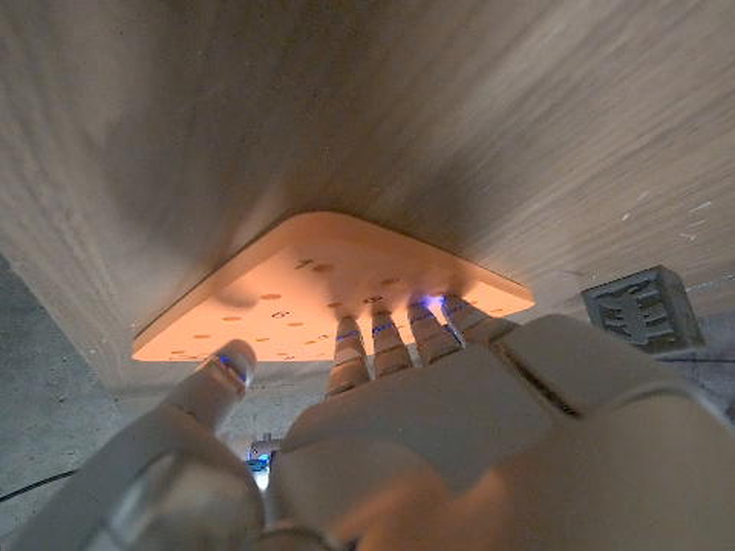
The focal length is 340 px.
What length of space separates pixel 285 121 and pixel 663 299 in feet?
0.872

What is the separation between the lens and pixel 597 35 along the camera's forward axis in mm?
73

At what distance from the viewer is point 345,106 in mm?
85

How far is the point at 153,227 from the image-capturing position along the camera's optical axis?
0.409ft

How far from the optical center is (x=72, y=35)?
0.066 meters

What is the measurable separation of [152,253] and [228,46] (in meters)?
0.099

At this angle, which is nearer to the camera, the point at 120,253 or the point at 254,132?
the point at 254,132

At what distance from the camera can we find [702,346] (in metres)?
0.223

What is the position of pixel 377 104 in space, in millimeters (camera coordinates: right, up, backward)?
(3, 38, -85)

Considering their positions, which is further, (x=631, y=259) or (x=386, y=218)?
(x=631, y=259)

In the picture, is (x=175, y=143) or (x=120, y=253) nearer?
(x=175, y=143)

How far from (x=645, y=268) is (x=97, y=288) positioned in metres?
0.326

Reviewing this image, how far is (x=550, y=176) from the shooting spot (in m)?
0.119

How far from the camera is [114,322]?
0.697ft

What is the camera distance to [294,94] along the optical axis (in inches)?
3.16

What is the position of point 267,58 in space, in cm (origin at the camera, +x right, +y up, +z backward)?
(-2.0, 4.1, -7.2)

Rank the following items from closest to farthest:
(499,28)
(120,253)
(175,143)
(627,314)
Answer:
(499,28)
(175,143)
(120,253)
(627,314)

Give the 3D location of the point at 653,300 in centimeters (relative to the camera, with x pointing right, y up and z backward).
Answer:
(19.8, -1.6, -22.8)

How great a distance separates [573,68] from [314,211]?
0.267ft

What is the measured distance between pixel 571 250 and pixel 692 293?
24.9 cm

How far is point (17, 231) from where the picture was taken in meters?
0.120

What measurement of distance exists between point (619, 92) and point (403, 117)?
57mm

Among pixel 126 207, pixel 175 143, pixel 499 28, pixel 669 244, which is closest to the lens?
pixel 499 28
